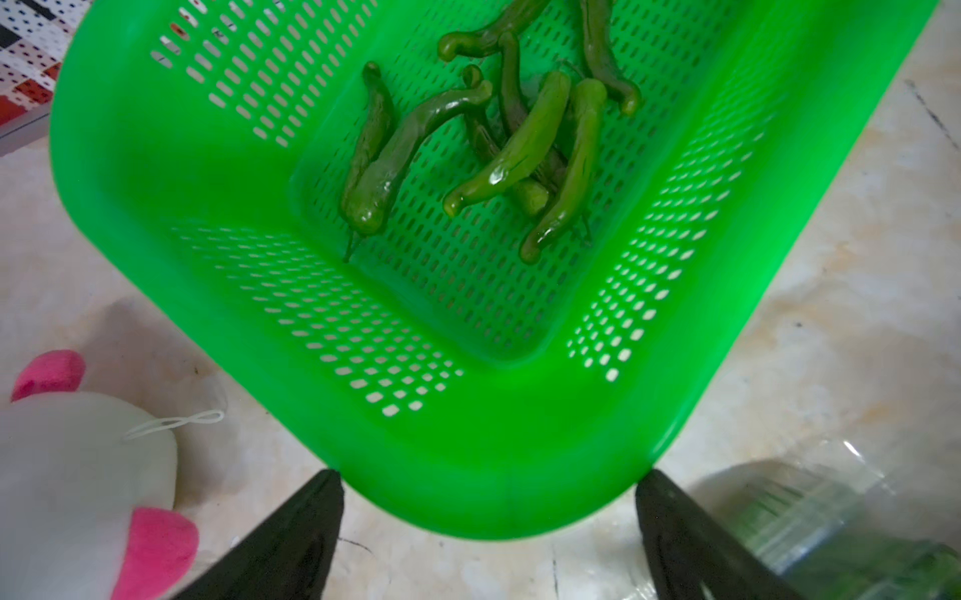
Let me know the depth of the pink-and-white plush. (Unit: cm) -> The camera is 15.2 centimetres from the pink-and-white plush.
Work out where to send the fingers, relative to themselves, to reach the green basket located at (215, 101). (Unit: cm) -> I'd say 13.9 centimetres left, 9.4 centimetres up and 13.7 centimetres forward.
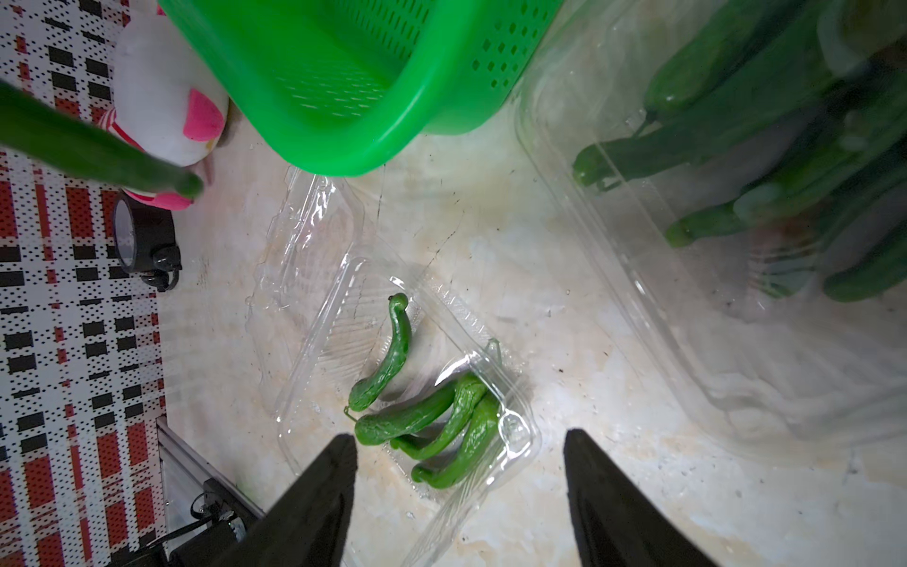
Let me know the depth of the container located at (782, 363). (Unit: cm) -> The camera is 12.8 centimetres from the container located at (782, 363).
Work out where to send the fingers, relative to themselves, to reach the green basket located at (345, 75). (Unit: cm) -> I'd say 6.6 centimetres left, 10.4 centimetres up and 15.3 centimetres forward.
